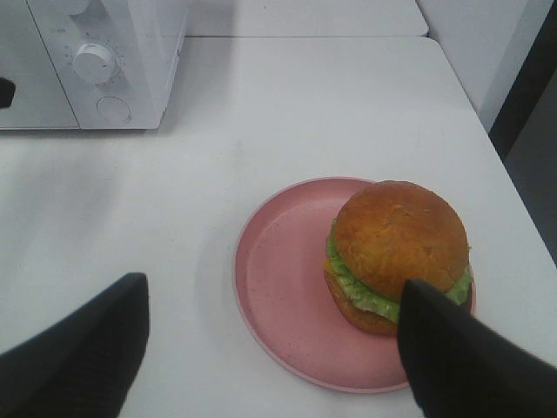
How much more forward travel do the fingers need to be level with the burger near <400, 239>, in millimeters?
178 mm along the approach axis.
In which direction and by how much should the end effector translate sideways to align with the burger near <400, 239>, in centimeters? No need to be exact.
Approximately 9 cm to the right.
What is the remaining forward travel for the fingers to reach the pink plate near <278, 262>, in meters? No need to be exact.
Roughly 0.26 m.
